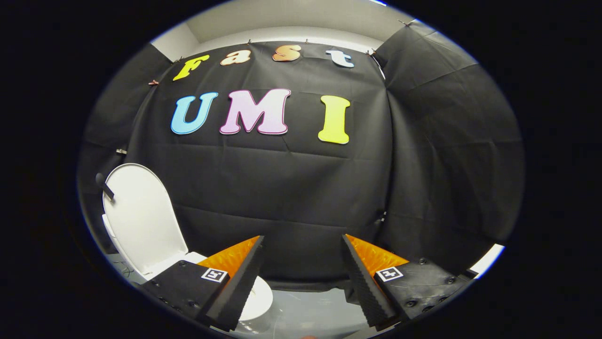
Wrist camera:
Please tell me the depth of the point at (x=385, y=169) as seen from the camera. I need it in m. 0.796 m
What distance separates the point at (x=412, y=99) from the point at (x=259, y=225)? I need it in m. 1.150 m
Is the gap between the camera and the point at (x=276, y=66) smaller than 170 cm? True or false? true
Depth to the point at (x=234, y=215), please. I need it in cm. 70.0 cm
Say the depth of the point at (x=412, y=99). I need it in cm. 60.4 cm
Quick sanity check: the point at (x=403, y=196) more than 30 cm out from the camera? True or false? true
